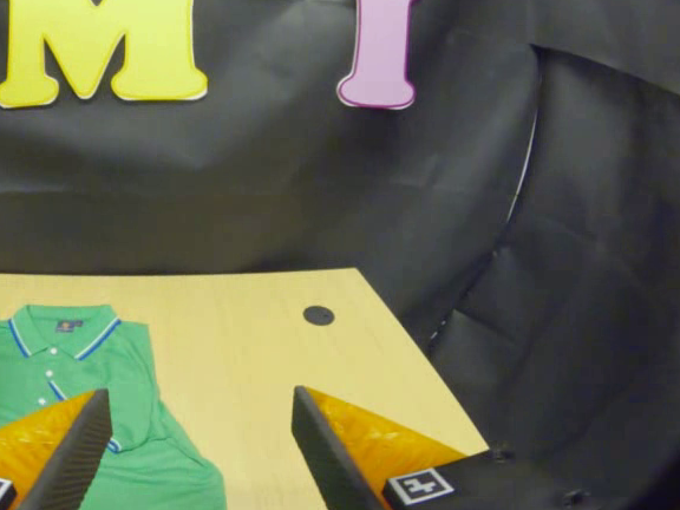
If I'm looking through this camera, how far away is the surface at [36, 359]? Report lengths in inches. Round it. Approximately 15 inches
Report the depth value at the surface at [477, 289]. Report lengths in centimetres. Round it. Approximately 97 centimetres
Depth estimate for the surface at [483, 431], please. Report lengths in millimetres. Approximately 943 millimetres
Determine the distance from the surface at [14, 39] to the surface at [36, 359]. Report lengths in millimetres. Approximately 569 millimetres
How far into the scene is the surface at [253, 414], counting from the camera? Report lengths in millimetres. Approximately 426 millimetres
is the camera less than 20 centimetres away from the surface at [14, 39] No
